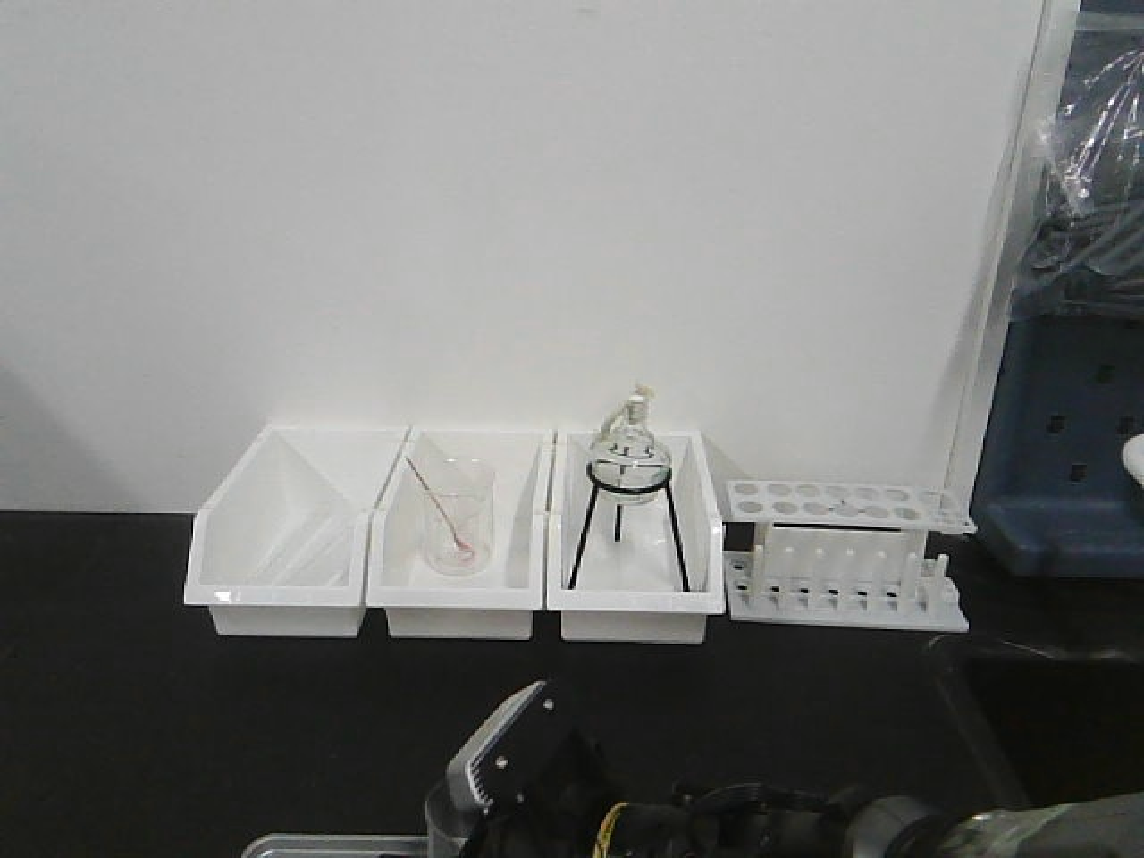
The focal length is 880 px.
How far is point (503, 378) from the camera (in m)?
0.93
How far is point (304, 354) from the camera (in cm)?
92.3
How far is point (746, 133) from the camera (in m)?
0.82
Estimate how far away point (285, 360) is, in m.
0.93
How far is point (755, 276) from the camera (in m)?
0.87
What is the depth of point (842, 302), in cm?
88.3
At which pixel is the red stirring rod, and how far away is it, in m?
(465, 546), 0.921 m
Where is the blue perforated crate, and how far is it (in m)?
(1057, 494), 0.930 m
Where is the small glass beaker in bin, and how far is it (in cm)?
(462, 492), 96.3 cm
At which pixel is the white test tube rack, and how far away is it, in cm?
(833, 553), 86.4 cm
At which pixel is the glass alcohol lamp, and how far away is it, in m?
(626, 469), 0.832 m
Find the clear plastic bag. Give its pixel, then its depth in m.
(1084, 256), 0.762 m
